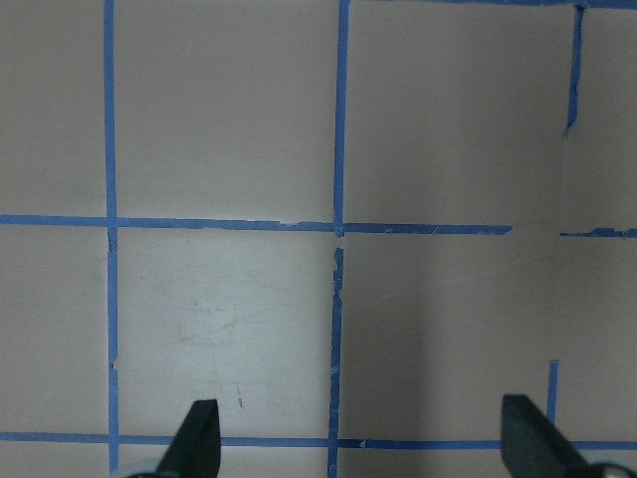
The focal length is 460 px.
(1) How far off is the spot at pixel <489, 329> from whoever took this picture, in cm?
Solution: 50.3 centimetres
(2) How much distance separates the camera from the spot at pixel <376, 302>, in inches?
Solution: 19.6 inches
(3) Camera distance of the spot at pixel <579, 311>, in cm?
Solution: 50.3 centimetres
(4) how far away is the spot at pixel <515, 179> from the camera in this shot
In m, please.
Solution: 0.492 metres
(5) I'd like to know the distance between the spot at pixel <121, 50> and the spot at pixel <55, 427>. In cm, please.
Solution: 41.1 centimetres
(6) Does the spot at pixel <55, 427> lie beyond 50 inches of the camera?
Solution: no
